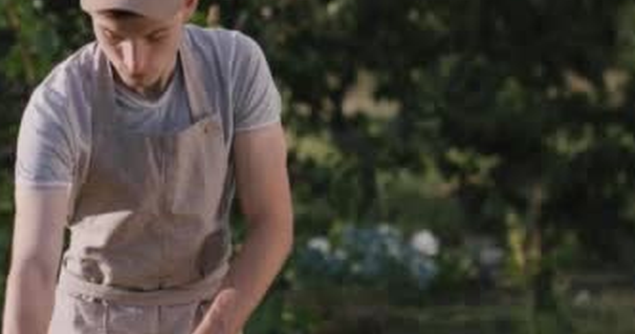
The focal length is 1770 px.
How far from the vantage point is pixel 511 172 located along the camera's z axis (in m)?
7.32

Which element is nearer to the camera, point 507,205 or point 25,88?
point 25,88

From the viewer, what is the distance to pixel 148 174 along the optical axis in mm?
3493

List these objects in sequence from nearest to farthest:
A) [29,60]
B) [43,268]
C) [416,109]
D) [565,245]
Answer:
[43,268] → [29,60] → [416,109] → [565,245]

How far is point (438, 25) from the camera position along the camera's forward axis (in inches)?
281

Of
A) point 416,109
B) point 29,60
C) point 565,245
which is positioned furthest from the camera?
point 565,245

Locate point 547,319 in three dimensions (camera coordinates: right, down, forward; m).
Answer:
(0.81, 0.54, 6.24)

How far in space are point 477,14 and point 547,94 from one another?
0.67m

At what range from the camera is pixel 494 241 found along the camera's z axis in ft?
27.2

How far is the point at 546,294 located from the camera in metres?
7.21

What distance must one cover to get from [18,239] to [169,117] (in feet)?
1.32

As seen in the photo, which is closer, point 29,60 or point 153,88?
point 153,88

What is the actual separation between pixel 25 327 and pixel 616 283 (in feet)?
17.6

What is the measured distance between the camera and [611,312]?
6.64m

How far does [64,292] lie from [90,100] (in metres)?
0.56

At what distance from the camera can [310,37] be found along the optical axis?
21.1 feet

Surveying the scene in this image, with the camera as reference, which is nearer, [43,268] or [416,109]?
[43,268]

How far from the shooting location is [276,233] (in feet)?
11.6

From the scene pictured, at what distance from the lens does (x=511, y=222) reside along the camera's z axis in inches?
300

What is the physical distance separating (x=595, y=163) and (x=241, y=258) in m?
4.03

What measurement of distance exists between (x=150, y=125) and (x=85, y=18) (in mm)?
2673

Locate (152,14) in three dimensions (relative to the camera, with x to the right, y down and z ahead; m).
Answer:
(-0.29, -0.26, 3.09)

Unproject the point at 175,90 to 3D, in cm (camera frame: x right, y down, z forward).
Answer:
(-28, -15, 347)
